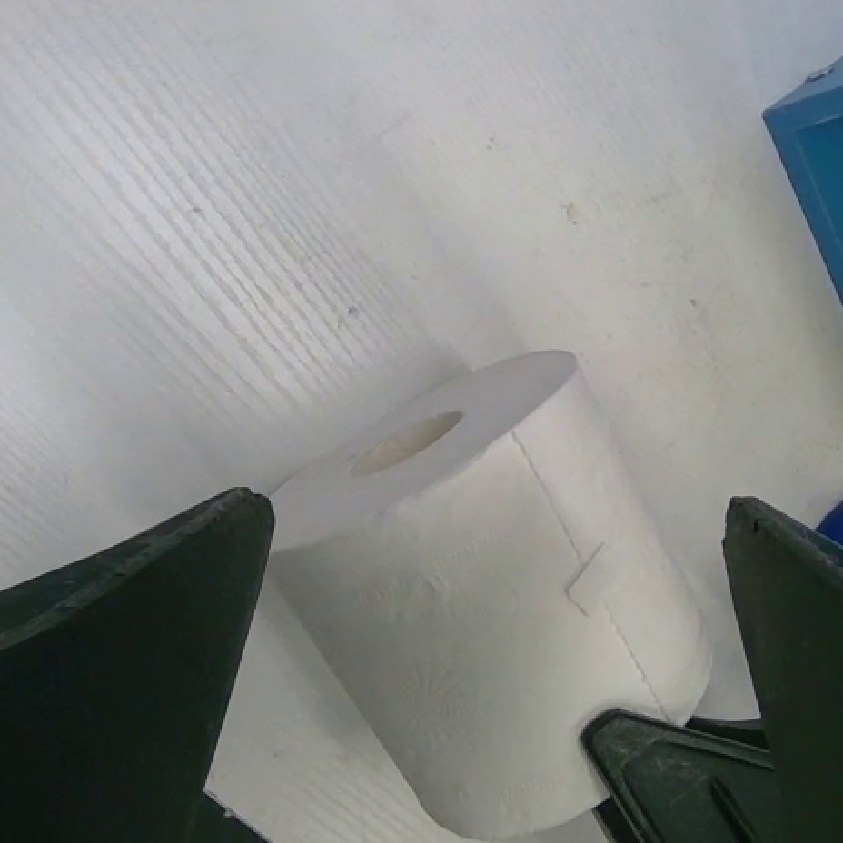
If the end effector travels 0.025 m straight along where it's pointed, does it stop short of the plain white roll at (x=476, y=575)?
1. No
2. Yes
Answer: 1. No
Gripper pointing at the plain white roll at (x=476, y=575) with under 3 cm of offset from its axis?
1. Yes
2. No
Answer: 2. No
